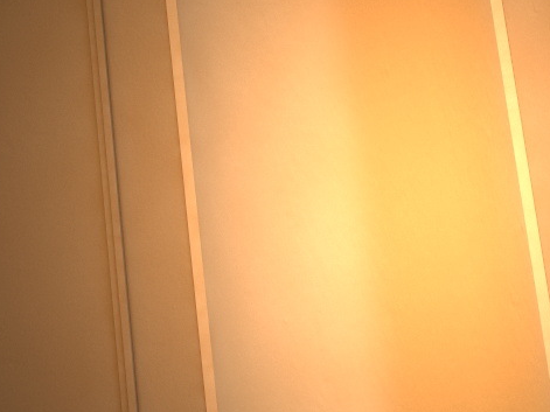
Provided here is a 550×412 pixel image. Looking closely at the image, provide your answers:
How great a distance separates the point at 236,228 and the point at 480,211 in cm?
72

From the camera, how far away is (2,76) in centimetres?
312

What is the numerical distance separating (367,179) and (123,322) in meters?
0.88

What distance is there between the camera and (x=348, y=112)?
3.32 m

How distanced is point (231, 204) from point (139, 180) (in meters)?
0.28

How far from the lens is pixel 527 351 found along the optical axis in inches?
112

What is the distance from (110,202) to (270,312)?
0.56m

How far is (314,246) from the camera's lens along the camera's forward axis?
3229mm

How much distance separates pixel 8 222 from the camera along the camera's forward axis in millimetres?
3040

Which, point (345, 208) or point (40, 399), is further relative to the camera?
point (345, 208)

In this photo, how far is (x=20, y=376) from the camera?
296 centimetres

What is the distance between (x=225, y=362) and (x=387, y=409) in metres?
0.55

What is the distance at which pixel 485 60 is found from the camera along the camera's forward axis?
2994mm

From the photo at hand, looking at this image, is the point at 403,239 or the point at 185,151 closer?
the point at 185,151

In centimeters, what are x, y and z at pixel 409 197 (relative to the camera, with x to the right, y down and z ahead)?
(42, -3, 322)

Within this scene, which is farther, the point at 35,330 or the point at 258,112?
the point at 258,112

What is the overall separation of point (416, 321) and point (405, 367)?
142 millimetres

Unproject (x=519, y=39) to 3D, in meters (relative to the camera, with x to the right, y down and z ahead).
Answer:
(0.64, -0.44, 2.66)

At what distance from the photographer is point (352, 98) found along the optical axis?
3.33 m

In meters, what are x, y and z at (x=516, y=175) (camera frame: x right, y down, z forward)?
(0.67, -0.08, 2.81)

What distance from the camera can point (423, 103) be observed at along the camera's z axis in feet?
10.6
